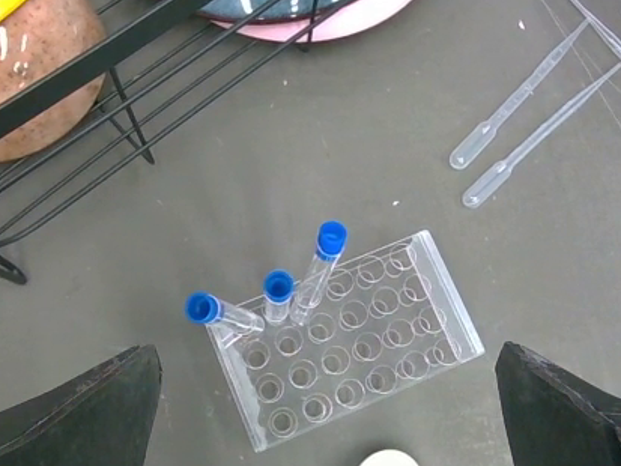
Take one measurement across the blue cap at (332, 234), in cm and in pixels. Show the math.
True size ≈ 1.7 cm
Edge pixels: (332, 221), (332, 259)
Size in pixels = 259 - 221 = 38 px
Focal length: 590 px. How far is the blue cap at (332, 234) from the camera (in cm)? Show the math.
Distance = focal length * true size / size in pixels = 590 * 1.7 / 38 = 26.4 cm
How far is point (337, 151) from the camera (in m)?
0.37
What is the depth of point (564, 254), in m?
0.37
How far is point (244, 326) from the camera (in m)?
0.32
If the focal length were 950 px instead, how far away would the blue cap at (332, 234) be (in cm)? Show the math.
Distance = focal length * true size / size in pixels = 950 * 1.7 / 38 = 42.5 cm
